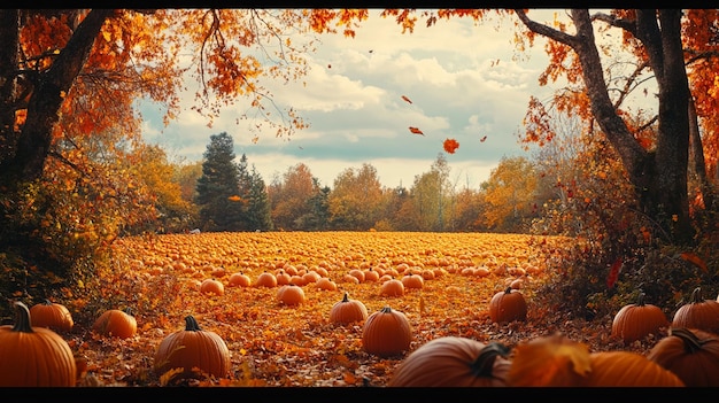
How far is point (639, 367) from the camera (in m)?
1.943
